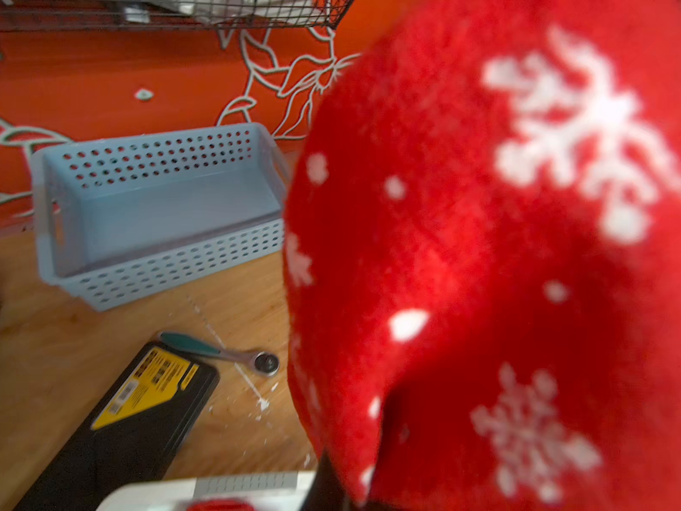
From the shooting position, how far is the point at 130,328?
371 mm

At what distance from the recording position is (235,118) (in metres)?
0.510

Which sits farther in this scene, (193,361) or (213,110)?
(213,110)

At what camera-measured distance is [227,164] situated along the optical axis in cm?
52.5

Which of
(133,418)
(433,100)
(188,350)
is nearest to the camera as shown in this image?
(433,100)

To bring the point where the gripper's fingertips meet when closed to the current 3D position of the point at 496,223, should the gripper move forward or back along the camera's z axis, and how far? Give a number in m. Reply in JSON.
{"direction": "back", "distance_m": 0.049}

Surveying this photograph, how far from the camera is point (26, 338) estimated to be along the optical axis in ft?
1.143

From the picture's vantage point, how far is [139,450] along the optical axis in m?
0.292

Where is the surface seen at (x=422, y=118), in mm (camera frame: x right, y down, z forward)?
(14, -22, 48)

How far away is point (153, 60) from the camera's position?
0.388 metres

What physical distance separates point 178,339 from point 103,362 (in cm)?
7.8

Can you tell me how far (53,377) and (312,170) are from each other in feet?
1.394

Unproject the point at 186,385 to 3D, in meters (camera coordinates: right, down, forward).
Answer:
(-0.165, 0.130, 0.325)

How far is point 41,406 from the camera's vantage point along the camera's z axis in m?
0.319

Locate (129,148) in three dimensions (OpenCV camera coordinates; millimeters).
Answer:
(-299, -144, 427)

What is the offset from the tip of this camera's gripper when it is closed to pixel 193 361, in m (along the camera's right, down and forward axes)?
(-0.171, 0.064, 0.243)

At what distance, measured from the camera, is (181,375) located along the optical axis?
1.082 ft

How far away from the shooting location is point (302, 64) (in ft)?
1.680

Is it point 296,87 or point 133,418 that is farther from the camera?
point 296,87

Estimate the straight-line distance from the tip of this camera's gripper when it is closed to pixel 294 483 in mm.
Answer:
204

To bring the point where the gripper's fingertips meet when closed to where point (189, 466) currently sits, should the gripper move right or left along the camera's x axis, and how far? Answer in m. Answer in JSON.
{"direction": "left", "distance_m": 0.160}

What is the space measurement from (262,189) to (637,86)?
1.740ft

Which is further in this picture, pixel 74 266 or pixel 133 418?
pixel 74 266

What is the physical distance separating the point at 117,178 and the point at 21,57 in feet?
0.504

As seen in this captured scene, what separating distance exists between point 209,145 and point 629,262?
1.776 ft

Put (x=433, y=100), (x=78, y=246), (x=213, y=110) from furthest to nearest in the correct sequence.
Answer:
(x=213, y=110) → (x=78, y=246) → (x=433, y=100)

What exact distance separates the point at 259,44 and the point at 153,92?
6.64 inches
